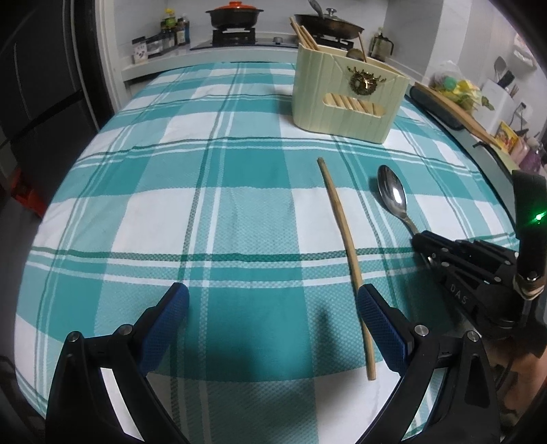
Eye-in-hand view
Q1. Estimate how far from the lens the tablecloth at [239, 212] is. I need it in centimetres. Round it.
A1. 19 cm

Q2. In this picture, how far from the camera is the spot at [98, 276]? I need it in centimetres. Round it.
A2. 14 cm

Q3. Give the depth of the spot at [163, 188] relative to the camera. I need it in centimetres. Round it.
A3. 20 cm

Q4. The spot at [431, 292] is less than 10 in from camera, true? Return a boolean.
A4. True

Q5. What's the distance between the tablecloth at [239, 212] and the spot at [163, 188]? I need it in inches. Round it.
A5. 4 in

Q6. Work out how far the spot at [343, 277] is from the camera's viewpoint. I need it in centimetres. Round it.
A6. 16 cm

